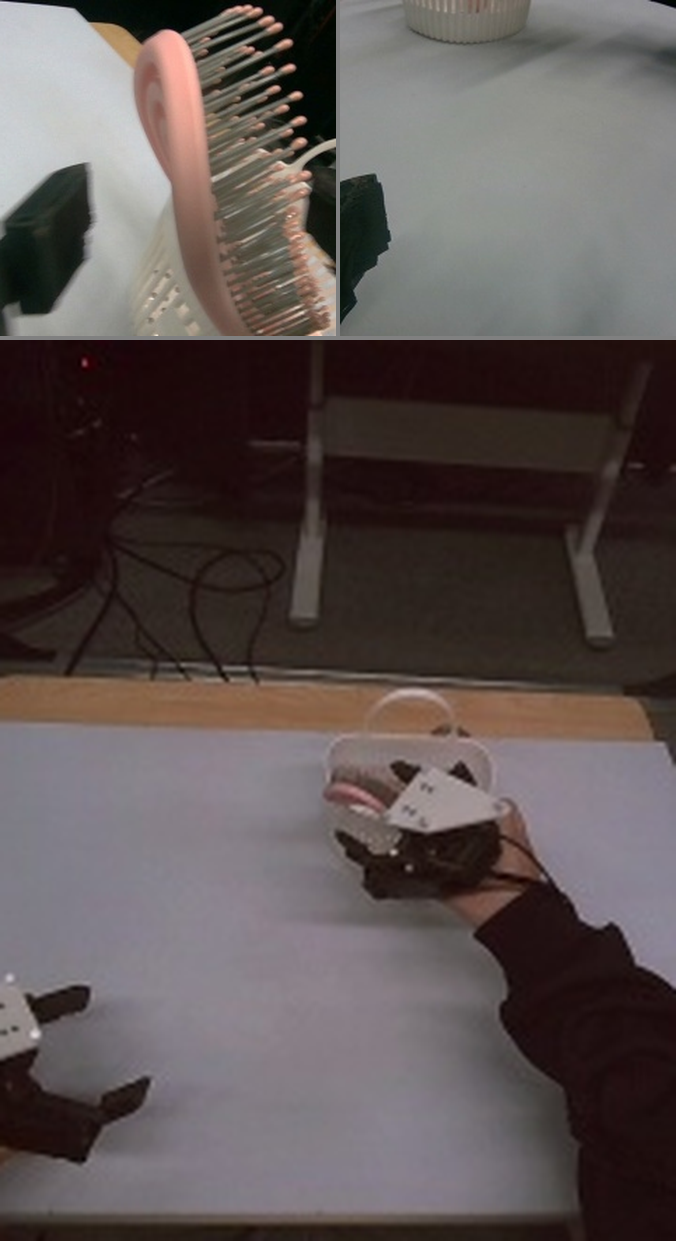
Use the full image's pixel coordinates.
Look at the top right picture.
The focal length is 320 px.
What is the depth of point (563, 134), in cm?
24.2
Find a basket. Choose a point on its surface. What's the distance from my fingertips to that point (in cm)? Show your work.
Where the fingertips would meet: at (535, 197), depth ≈ 11.4 cm
Basket: at (465, 18), depth ≈ 31.1 cm
Ahead = object depth - fingertip depth = 31.1 - 11.4 = 19.7 cm
Right of the fingertips ≈ -5.2 cm
Down from the fingertips ≈ -16.3 cm
Straight-line distance = √(ahead² + right² + down²) = √(19.7² + (-5.2)² + (-16.3)²) = 26.1 cm
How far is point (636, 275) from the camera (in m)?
0.164
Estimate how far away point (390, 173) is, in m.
0.195
